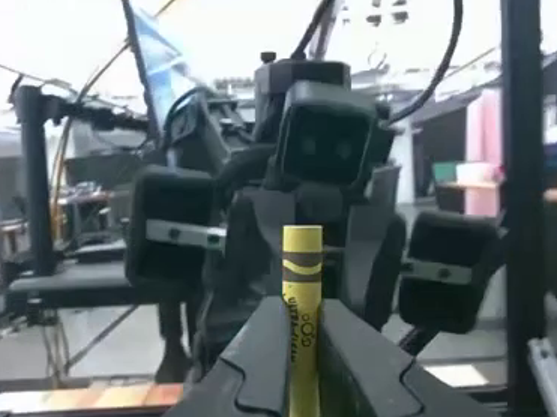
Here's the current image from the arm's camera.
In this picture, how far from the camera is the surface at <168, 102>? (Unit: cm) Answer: approximately 100 cm
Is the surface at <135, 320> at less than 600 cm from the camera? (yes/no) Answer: yes
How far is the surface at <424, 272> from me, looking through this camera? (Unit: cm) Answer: approximately 26 cm
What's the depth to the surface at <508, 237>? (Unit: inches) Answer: approximately 22 in
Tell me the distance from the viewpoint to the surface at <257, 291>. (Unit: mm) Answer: approximately 229 mm
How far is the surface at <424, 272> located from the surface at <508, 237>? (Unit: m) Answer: approximately 0.36 m
